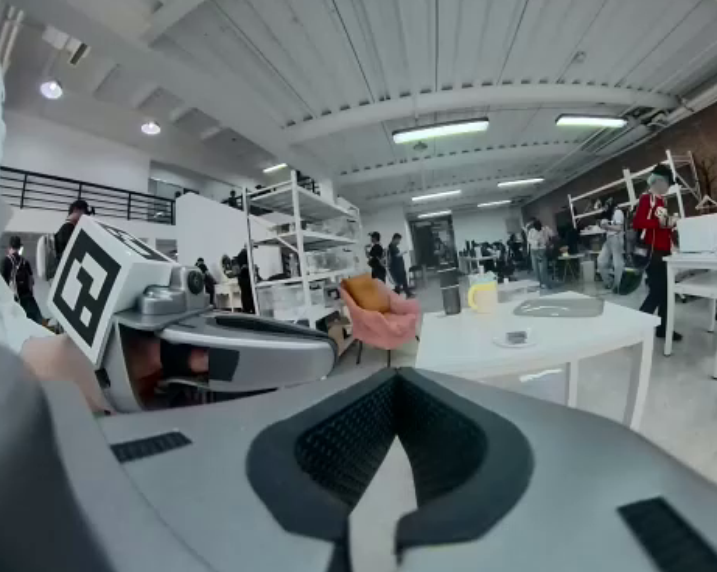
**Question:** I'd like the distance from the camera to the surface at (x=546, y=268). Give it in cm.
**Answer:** 381.3 centimetres.

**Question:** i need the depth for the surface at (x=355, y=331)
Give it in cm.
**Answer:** 251.6 centimetres.

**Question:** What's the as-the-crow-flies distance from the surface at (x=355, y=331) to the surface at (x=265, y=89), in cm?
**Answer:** 268.3 centimetres.

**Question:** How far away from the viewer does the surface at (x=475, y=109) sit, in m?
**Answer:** 2.317 metres.

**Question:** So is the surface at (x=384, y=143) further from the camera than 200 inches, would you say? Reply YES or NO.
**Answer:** NO.

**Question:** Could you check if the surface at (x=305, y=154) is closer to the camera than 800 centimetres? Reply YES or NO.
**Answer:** YES.

